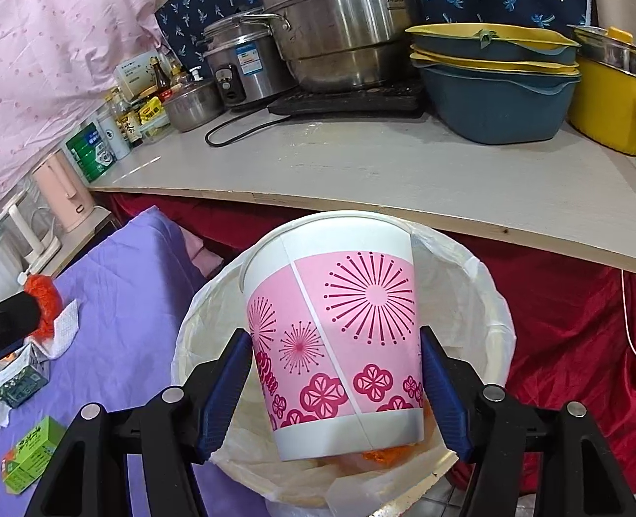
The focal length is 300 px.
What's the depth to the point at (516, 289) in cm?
35.9 cm.
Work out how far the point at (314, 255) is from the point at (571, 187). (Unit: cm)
29.0 cm.
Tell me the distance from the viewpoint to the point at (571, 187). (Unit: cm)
22.2 cm.
